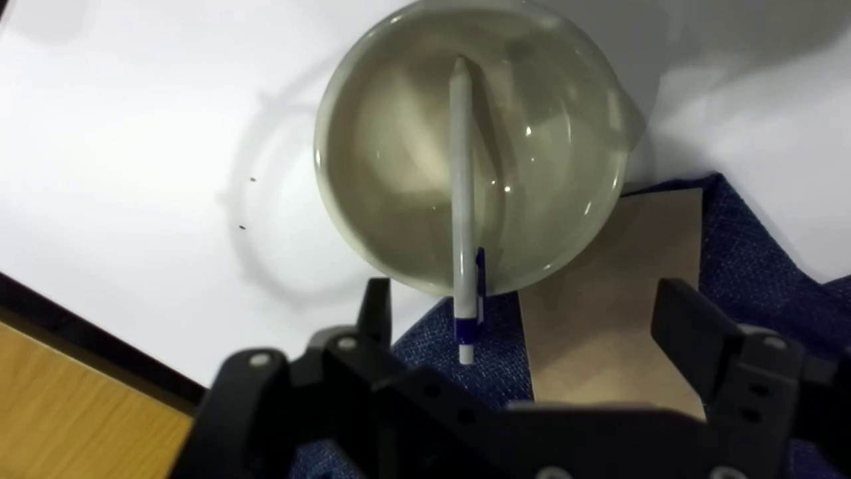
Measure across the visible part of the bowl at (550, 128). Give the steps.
Real size ~ 12.4 cm
Opposite edges: (314, 147), (629, 147)
Size in pixels = 629 - 314 = 315 px
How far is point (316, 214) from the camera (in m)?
0.276
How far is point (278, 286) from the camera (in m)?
0.298
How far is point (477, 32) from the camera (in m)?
0.190
